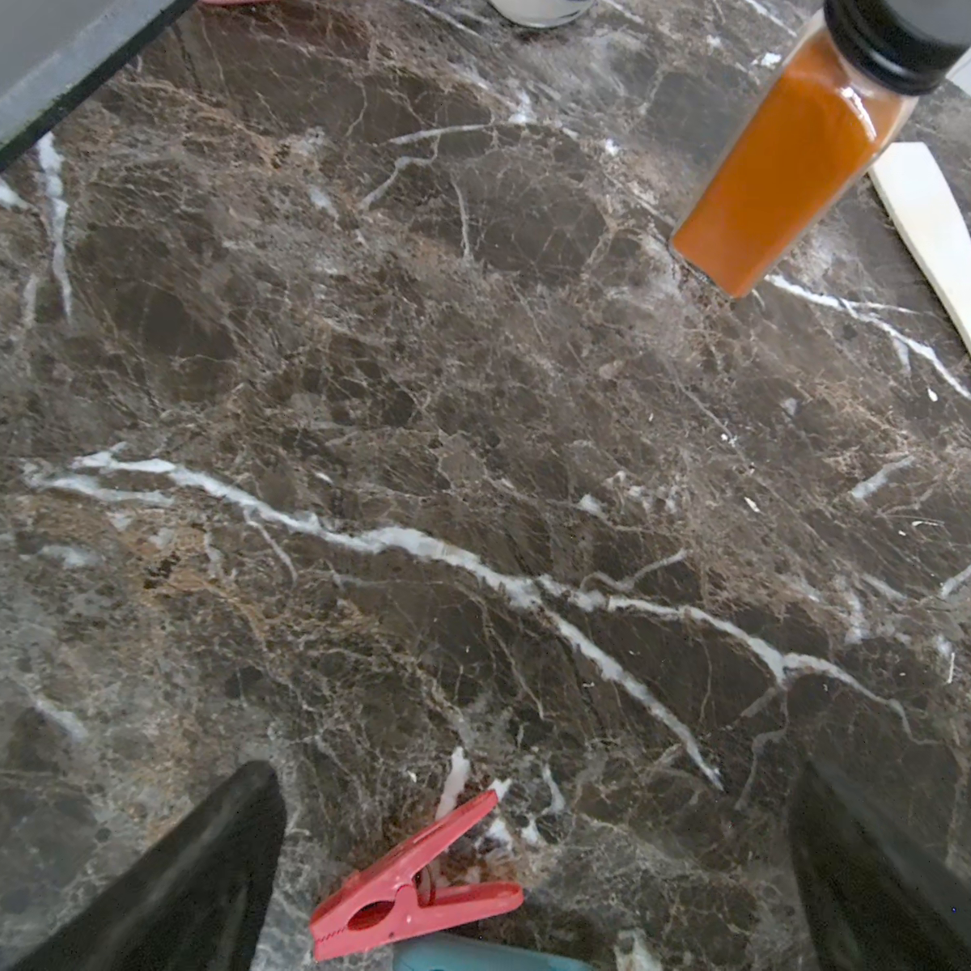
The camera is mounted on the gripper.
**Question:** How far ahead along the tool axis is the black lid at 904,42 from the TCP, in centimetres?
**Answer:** 12.4 cm.

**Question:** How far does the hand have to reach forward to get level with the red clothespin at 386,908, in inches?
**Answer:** 0.8 in.

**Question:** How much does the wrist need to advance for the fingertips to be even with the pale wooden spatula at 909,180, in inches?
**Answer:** 10.7 in.

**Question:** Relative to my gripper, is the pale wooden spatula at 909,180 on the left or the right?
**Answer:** Right.

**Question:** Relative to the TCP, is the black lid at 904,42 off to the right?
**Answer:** Yes.

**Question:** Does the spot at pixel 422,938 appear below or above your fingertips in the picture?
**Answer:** Below.

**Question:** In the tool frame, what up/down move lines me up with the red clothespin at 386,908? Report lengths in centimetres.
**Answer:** Down 7.5 cm.

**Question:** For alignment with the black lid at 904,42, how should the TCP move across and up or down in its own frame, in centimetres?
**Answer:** Right 10.3 cm, up 12.2 cm.

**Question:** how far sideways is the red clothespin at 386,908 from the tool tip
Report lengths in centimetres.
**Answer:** Left 4.0 cm.

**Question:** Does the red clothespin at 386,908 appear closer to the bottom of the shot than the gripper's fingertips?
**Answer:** Yes.

